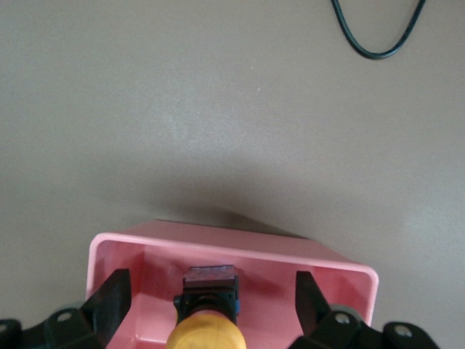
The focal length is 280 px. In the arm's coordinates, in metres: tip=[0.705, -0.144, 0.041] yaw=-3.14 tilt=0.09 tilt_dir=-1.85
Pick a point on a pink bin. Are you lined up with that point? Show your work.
Pink bin: at (240, 251)
Going straight down, the gripper lands at: (217, 254)
Error right in the picture: about 0.014 m
Error up in the picture: about 0.022 m
Picture right, in the arm's axes = (cos(yaw), sin(yaw)) = (cos(-3.14), sin(-3.14)) = (-1.000, -0.002)
Picture up, in the arm's axes = (-sin(yaw), cos(yaw)) = (0.002, -1.000)
Move = error right * picture right + error up * picture up = 0.014 * (-1.000, -0.002) + 0.022 * (0.002, -1.000) = (-0.014, -0.022) m
Target = tip + move = (0.705, -0.144) + (-0.014, -0.022) = (0.691, -0.166) m
Distance to move = sqrt((-0.014)^2 + (-0.022)^2) = 0.026 m
Lined up (within 0.02 m)? 0.026 >= 0.02, so no
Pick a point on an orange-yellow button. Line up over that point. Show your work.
Orange-yellow button: at (205, 331)
Going straight down, the gripper lands at: (217, 254)
Error right in the picture: about -0.004 m
Error up in the picture: about -0.010 m
Picture right, in the arm's axes = (cos(yaw), sin(yaw)) = (cos(-3.14), sin(-3.14)) = (-1.000, -0.002)
Picture up, in the arm's axes = (-sin(yaw), cos(yaw)) = (0.002, -1.000)
Move = error right * picture right + error up * picture up = -0.004 * (-1.000, -0.002) + (-0.010) * (0.002, -1.000) = (0.004, 0.010) m
Target = tip + move = (0.705, -0.144) + (0.004, 0.010) = (0.709, -0.134) m
Distance to move = sqrt(0.004^2 + 0.010^2) = 0.011 m
Lined up before moving (within 0.02 m)? 0.011 < 0.02, so yes
